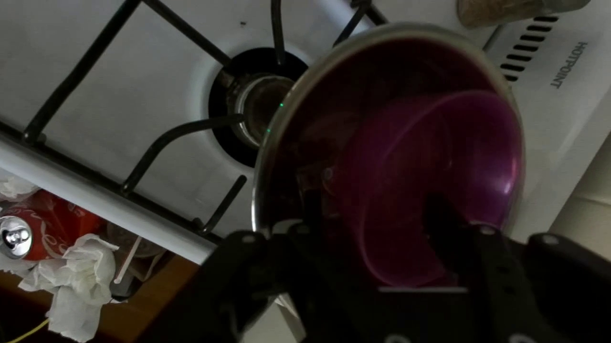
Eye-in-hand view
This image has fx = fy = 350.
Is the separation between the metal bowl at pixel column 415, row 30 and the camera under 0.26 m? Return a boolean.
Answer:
true
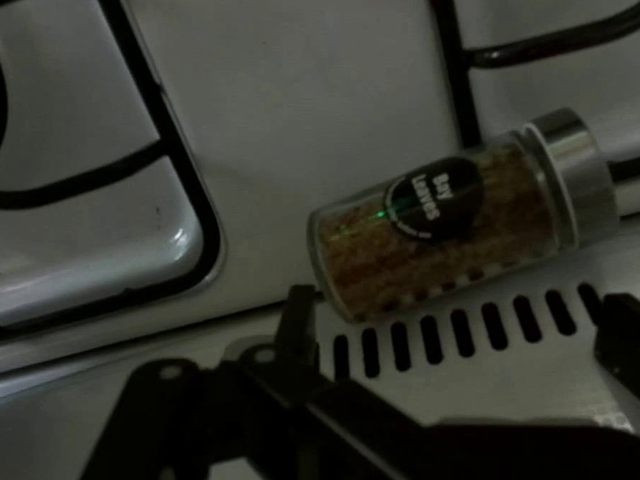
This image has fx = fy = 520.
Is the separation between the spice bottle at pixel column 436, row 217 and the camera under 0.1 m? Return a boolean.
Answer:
false
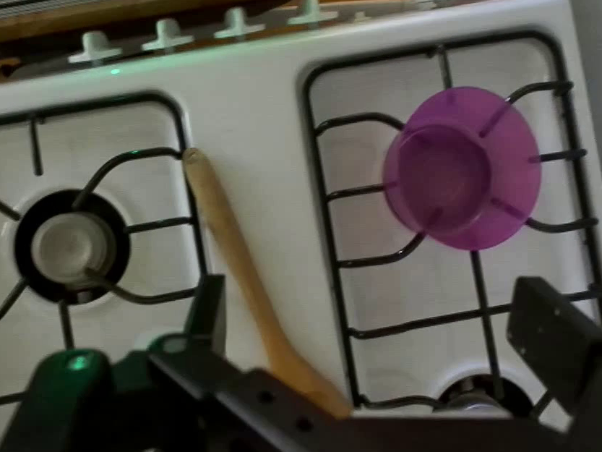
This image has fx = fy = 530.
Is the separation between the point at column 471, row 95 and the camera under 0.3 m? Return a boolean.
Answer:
false
